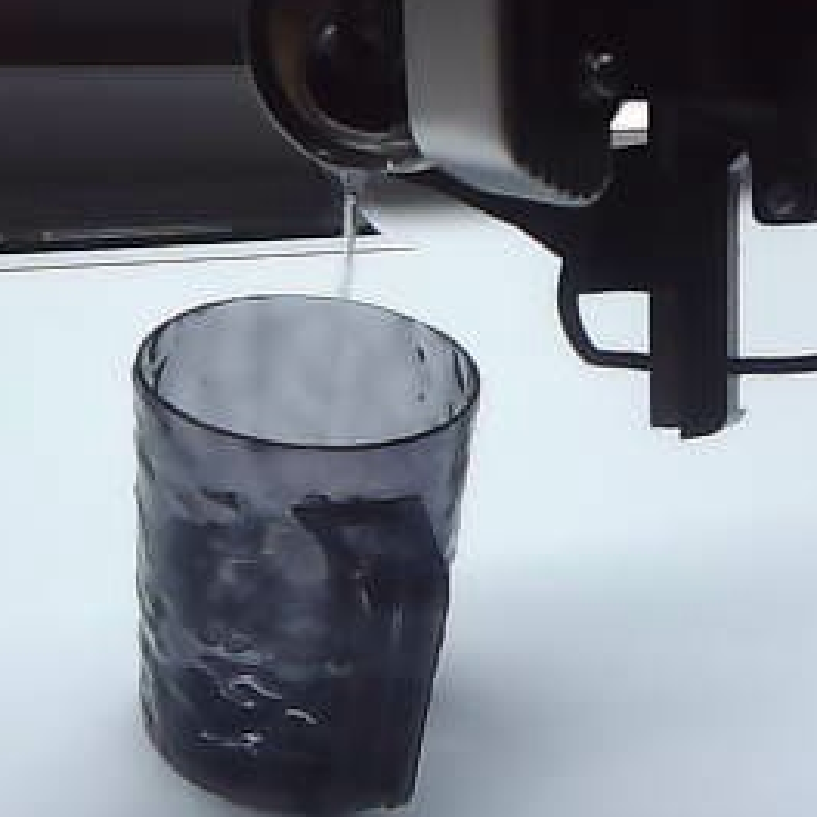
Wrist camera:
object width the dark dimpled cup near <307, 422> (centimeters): 6.9
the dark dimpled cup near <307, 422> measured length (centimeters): 12.1
